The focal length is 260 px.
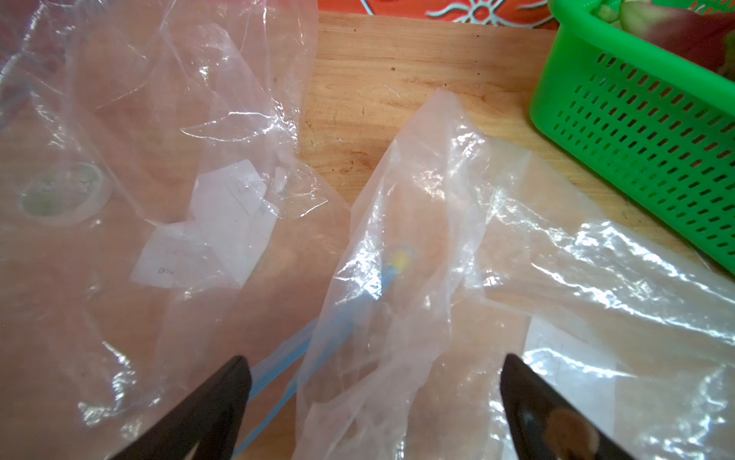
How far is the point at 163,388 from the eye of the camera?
0.444 ft

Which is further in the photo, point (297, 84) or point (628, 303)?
point (297, 84)

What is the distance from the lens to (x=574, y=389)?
0.15m

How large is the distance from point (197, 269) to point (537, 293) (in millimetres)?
228

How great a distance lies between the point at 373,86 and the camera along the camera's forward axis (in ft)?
0.89

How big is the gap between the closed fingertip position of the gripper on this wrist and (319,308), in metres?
0.07

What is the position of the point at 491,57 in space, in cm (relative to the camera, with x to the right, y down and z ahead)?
(14.8, -19.1, 31.9)

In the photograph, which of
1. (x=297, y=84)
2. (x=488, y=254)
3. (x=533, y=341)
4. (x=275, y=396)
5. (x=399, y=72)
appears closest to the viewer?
(x=275, y=396)

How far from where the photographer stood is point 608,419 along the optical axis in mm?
146

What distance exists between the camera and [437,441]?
0.13 m

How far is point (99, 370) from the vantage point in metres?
0.14

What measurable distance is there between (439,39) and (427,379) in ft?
1.18

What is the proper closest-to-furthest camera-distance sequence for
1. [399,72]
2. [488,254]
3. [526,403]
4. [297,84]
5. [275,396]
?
[526,403]
[275,396]
[488,254]
[297,84]
[399,72]

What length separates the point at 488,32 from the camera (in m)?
0.35

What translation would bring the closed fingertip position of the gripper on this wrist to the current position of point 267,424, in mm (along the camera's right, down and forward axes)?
(-54, 46, 36)

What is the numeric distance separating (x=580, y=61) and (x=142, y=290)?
13.04 inches

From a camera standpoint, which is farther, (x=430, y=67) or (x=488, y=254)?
(x=430, y=67)

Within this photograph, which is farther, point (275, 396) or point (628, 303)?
point (628, 303)

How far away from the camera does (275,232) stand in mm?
183

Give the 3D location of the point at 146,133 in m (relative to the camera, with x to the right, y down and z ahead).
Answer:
(-0.188, -0.069, 0.214)

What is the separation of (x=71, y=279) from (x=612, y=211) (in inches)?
15.56

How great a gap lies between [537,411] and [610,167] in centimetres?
23.2

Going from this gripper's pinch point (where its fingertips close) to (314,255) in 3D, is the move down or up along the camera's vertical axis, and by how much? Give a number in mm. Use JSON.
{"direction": "up", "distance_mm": 29}

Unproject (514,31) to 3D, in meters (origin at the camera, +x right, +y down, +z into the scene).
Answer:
(0.198, -0.249, 0.358)

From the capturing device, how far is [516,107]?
27.5 centimetres

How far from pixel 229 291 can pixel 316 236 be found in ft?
0.21

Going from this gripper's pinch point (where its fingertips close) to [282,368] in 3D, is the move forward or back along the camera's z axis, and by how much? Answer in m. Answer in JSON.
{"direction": "forward", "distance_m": 0.048}
